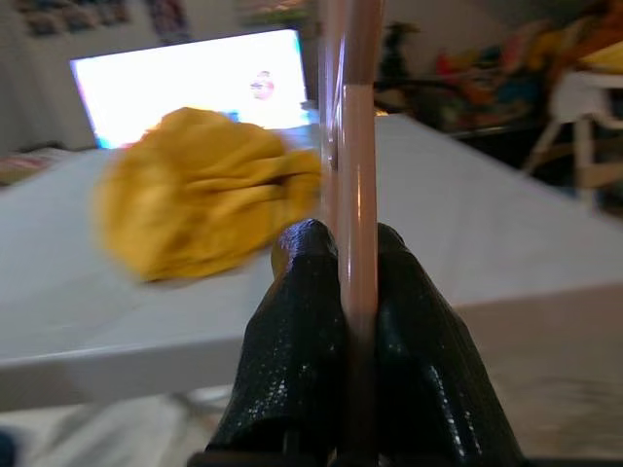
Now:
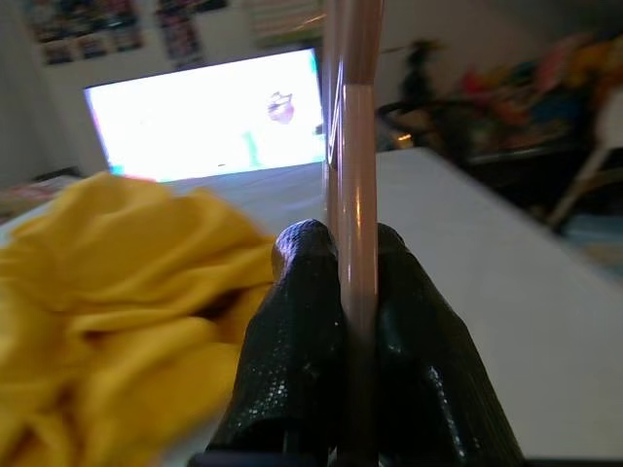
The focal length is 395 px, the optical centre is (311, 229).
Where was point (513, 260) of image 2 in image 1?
[488, 169]
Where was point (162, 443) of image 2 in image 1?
hidden
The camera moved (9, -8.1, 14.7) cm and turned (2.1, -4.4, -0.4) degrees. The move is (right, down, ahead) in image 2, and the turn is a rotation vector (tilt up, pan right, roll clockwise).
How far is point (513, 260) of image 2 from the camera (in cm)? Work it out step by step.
In image 1: (488, 169)
Lens distortion: small
Corrected for the turn = (488, 169) rotated by (-2.1, 4.4, 0.4) degrees = (525, 183)
Shift in y = 183 - 260 = -77 px
Pixels from centre = 183 - 229 = -46 px
Depth = (focal length * move down - pixels from centre * move ahead) / shift = (395 * (-8.1) - (-46) * 14.7) / (-77) = (-3199.5 - (-676.2)) / (-77) = -2523.3 / (-77) = 32.8 cm
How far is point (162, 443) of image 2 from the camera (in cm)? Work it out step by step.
In image 1: hidden, so can't triangulate
Estimated depth ~ 18.4 cm
